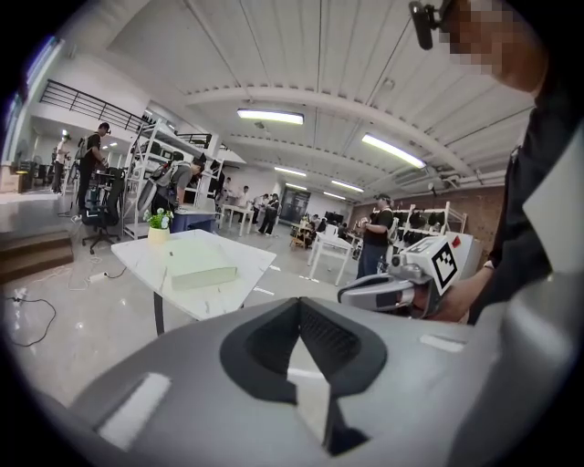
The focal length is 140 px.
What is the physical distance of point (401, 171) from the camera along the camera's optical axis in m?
2.797

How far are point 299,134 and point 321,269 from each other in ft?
10.670

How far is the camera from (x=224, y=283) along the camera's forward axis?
49.0 cm

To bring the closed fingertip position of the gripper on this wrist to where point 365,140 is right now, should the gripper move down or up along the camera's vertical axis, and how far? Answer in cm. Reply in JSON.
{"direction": "up", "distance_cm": 153.2}

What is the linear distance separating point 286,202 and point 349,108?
3782 millimetres

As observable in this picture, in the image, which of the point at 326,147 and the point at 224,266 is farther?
the point at 326,147

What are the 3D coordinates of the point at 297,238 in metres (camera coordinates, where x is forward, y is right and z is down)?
(4.245, 0.086, 0.229)

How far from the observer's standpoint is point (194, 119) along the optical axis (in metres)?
2.186

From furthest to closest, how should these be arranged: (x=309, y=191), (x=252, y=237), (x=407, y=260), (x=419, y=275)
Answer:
1. (x=309, y=191)
2. (x=252, y=237)
3. (x=407, y=260)
4. (x=419, y=275)

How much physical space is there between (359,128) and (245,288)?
9.664 ft

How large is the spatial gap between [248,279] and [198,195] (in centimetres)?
382.5

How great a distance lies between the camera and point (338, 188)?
4.709m

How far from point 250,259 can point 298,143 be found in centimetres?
370.5

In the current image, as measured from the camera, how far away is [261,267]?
0.723 m

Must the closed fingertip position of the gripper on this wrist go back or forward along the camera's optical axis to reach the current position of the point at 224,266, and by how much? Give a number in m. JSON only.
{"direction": "forward", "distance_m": 0.381}

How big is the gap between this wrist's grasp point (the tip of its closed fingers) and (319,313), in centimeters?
2.8

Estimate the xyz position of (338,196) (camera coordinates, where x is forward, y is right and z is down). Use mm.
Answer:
(4761, 1586, -1257)

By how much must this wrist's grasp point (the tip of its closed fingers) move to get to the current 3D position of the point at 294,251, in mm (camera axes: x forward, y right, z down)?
(3758, -33, 521)

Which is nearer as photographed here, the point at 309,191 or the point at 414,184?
the point at 414,184

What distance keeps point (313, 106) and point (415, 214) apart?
9.556 feet

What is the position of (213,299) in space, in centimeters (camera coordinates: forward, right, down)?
(38.3, -26.9, 22.5)

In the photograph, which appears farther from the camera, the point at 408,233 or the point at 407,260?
the point at 408,233

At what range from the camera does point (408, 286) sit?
0.483 feet

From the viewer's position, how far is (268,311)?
0.080m

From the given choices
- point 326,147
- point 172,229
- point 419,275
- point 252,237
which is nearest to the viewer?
point 419,275

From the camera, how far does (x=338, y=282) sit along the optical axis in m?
2.395

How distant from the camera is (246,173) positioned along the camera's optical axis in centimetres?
496.1
